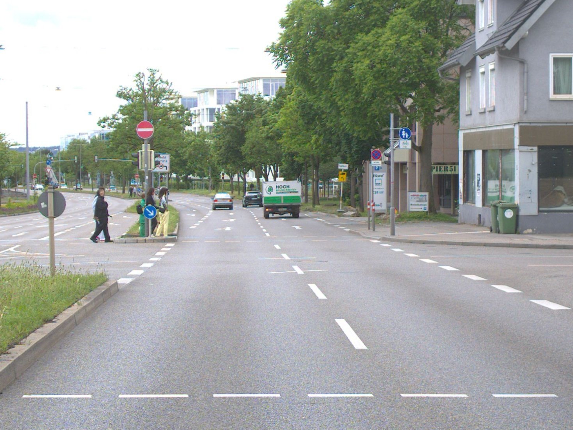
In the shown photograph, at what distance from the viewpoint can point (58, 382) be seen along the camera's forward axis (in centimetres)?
1078

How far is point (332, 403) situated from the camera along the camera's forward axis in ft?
31.9

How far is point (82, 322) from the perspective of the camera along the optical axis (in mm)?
14485

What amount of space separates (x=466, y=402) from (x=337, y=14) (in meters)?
51.5

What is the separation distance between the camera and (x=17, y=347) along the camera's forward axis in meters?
11.4

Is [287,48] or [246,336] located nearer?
[246,336]

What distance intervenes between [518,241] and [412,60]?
20.7 m

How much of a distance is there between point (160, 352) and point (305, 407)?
131 inches

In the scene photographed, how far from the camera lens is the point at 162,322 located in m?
15.5

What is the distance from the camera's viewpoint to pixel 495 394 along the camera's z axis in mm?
10466

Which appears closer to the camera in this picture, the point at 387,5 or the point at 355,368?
the point at 355,368

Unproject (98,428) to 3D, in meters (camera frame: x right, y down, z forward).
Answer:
(-1.22, 1.37, 8.67)

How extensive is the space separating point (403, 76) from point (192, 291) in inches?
1560

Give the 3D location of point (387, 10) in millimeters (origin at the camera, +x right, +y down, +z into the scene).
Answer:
(4545, -9127, 60342)

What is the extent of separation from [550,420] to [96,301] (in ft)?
28.3

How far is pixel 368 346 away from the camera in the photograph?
13346 mm

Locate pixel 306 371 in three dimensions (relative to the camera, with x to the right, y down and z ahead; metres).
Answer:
(0.17, 1.34, 11.54)

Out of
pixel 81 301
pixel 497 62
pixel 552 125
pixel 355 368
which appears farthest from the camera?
pixel 497 62

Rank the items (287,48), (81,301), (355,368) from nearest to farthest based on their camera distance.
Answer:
(355,368), (81,301), (287,48)

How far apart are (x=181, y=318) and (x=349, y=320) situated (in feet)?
6.56

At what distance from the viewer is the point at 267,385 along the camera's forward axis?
1068 cm

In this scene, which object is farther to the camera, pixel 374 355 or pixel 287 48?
pixel 287 48

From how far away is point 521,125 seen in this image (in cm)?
4519
